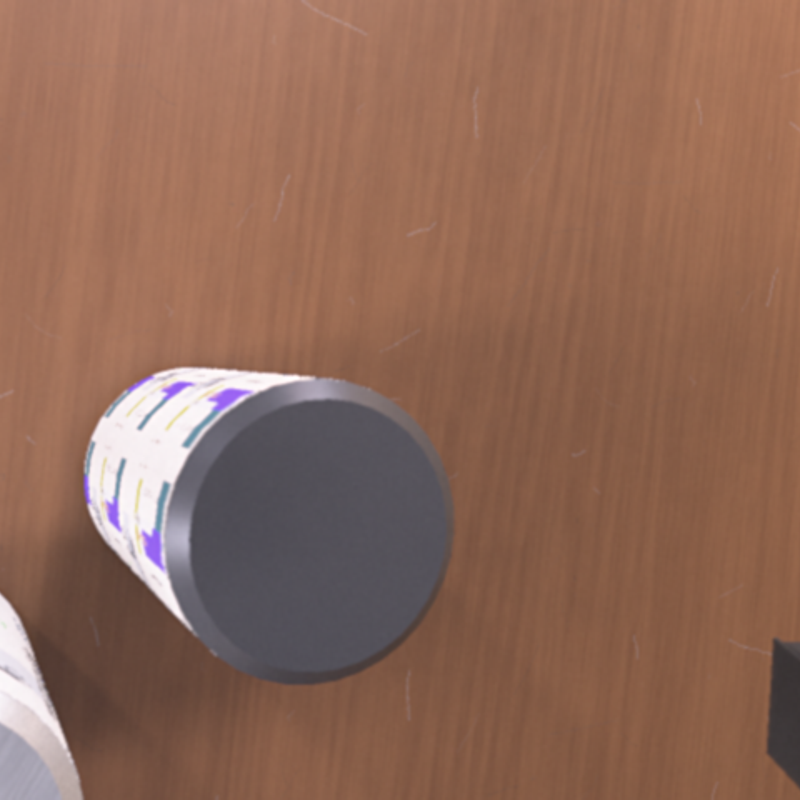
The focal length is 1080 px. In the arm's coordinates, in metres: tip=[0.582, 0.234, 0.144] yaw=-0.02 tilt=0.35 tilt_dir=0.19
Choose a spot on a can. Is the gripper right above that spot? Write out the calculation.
Can: at (275, 515)
Going straight down, the gripper lands at: (227, 577)
Gap right in the image ~ 0.011 m
Gap up in the image ~ 0.012 m
Image right, in the arm's axes = (cos(yaw), sin(yaw)) = (cos(-0.02), sin(-0.02)) = (1.000, -0.020)
Image up, in the arm's axes = (-sin(yaw), cos(yaw)) = (0.020, 1.000)
Move = gap right * image right + gap up * image up = 0.011 * (1.000, -0.020) + 0.012 * (0.020, 1.000) = (0.011, 0.012) m
New position = tip + move = (0.582, 0.234) + (0.011, 0.012) = (0.593, 0.246) m
Distance to move = sqrt(0.011**2 + 0.012**2) = 0.016 m
Lined up (within 0.02 m)? 0.016 < 0.02, so yes
